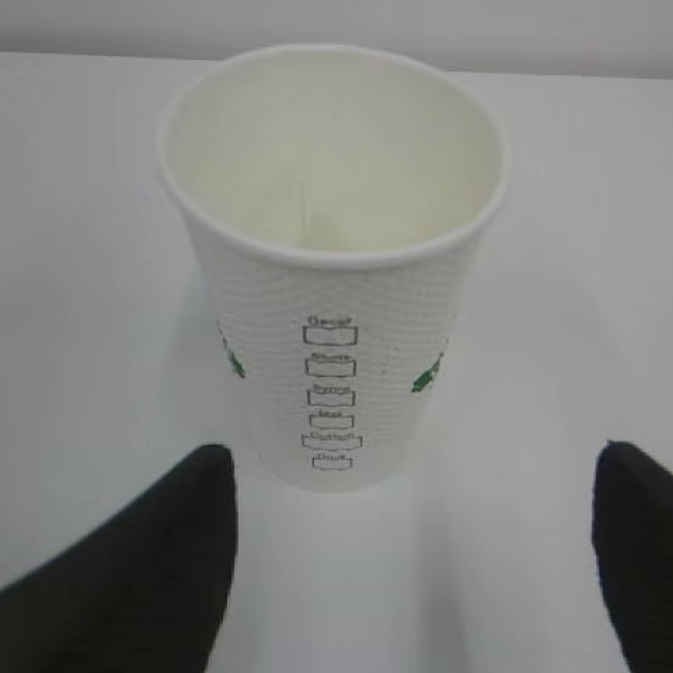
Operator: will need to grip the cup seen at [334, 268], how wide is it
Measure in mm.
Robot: A grasp on the cup seen at [334, 268] requires a jaw opening of about 72 millimetres.
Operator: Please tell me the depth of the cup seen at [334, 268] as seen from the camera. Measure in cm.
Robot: Looking through the camera, the cup seen at [334, 268] is about 13.4 centimetres away.
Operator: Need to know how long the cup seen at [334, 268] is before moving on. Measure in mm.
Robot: Measured end to end, the cup seen at [334, 268] is approximately 110 millimetres.
